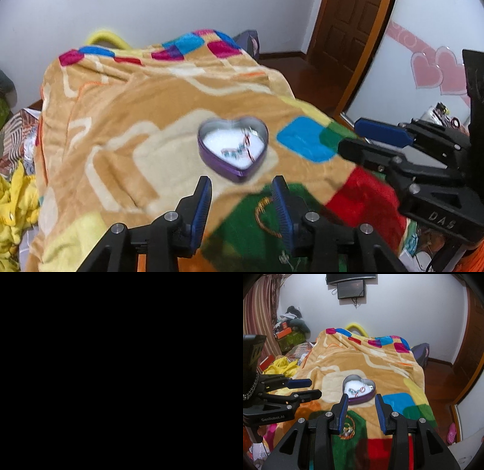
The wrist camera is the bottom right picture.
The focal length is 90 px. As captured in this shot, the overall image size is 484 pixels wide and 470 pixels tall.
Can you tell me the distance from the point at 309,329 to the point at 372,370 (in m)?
1.711

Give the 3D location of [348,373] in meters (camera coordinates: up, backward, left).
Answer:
(0.001, -0.350, 0.044)

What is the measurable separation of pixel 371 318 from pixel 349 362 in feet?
3.743

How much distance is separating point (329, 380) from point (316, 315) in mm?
1533

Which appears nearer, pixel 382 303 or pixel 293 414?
pixel 293 414

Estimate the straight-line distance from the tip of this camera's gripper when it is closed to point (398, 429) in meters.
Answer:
0.076

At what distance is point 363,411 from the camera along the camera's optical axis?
23.0cm

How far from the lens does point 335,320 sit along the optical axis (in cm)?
129.4

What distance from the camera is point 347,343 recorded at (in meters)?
0.618

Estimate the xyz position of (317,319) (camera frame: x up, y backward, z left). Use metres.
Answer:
(0.952, -1.311, 0.766)

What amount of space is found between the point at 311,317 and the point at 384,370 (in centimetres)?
167.7

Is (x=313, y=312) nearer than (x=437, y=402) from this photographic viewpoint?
No

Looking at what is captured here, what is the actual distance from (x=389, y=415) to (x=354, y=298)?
1.460 metres

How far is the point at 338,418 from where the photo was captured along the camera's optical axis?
74mm

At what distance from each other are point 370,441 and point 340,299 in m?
1.574

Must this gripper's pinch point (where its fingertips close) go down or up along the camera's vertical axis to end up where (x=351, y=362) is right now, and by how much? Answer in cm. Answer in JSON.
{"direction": "up", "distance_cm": 8.0}

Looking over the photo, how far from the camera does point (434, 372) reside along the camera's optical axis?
118.6 cm

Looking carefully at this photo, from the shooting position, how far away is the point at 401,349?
618 millimetres

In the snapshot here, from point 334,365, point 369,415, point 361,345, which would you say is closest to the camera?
point 369,415

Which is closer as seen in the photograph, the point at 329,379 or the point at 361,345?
the point at 329,379

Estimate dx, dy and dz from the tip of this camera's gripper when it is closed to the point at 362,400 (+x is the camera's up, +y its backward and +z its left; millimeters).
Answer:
(-37, -121, -5)

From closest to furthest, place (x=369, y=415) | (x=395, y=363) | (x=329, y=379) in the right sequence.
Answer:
(x=369, y=415) < (x=329, y=379) < (x=395, y=363)

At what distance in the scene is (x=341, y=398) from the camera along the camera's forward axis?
0.107 m

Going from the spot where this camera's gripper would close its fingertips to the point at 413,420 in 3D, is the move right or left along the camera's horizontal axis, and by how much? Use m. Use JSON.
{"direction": "right", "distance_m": 0.049}

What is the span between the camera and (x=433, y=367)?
4.215 feet

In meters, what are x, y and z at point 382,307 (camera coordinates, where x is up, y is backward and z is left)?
(0.935, -1.046, -0.313)

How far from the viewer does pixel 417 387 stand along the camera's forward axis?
299 millimetres
